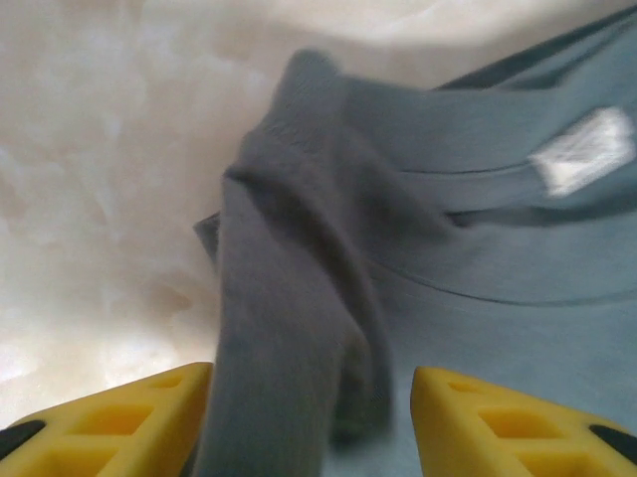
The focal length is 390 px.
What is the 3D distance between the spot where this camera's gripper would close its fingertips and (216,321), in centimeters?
4.5

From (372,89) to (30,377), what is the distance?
0.456 ft

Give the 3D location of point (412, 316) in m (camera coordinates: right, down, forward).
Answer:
(0.033, 0.025, 0.130)

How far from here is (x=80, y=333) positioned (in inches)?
4.70

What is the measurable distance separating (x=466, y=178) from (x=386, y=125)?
31 mm

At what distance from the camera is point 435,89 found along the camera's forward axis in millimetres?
129

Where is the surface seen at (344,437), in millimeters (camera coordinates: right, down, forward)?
(10, 62, 124)

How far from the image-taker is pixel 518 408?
0.071 metres

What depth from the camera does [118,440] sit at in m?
0.060

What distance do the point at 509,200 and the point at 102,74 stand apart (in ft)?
0.437

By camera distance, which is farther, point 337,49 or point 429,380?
point 337,49

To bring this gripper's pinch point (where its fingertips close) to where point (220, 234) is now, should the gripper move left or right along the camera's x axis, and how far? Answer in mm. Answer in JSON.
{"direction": "left", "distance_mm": 27}

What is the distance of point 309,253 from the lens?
0.387 feet

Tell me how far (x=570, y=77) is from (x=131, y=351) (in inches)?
6.49

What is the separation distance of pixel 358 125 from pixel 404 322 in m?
0.066

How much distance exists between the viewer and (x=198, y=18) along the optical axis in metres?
0.118

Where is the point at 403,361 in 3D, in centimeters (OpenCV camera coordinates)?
(3.1, 4.0, 13.0)

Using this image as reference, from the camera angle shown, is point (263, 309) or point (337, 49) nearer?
point (263, 309)

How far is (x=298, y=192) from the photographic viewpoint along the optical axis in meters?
0.117

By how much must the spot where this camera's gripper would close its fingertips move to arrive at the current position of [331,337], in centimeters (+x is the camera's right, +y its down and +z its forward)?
(0.5, -0.8, 1.6)

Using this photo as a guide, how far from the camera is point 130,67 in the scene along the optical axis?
11.6 cm

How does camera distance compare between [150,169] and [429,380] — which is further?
[150,169]

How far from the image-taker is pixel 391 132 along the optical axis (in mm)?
126

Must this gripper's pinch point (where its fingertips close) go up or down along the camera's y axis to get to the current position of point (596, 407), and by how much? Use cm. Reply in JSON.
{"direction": "down", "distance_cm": 2.6}
